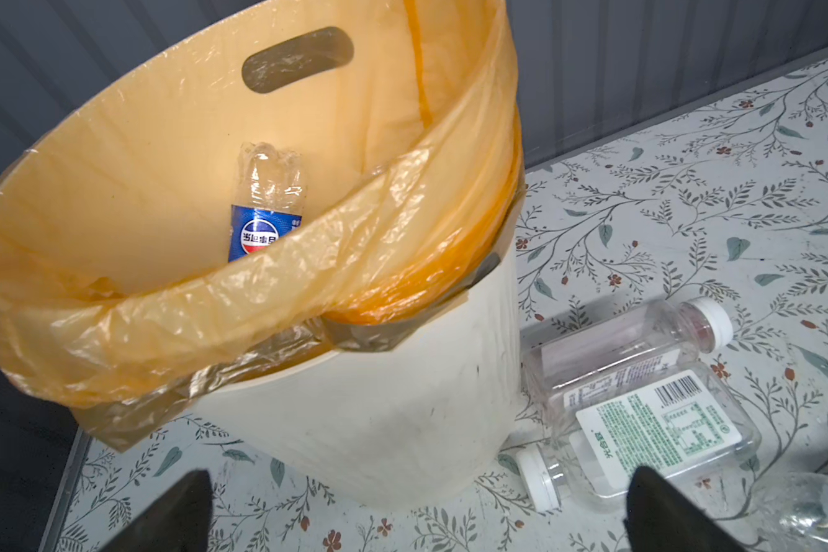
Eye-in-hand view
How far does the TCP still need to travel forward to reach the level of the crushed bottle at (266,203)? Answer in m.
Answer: ~0.23m
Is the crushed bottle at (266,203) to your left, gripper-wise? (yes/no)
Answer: Yes
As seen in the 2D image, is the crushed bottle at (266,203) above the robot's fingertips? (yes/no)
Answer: Yes
